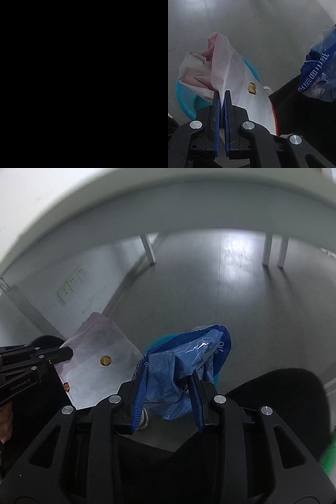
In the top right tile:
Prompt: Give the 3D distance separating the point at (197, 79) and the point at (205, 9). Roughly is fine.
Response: ~92 centimetres

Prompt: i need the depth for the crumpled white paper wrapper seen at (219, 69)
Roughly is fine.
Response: ~13 centimetres

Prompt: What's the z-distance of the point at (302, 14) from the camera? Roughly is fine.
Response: ~117 centimetres

